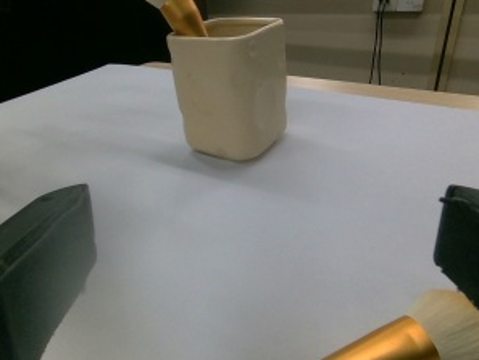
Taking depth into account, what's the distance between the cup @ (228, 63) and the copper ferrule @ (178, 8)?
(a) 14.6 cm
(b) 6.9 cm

b

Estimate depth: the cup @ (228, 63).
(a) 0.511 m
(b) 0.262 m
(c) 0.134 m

b

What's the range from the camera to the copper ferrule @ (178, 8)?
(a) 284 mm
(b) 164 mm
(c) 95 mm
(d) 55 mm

a

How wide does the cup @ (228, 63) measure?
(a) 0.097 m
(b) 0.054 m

a

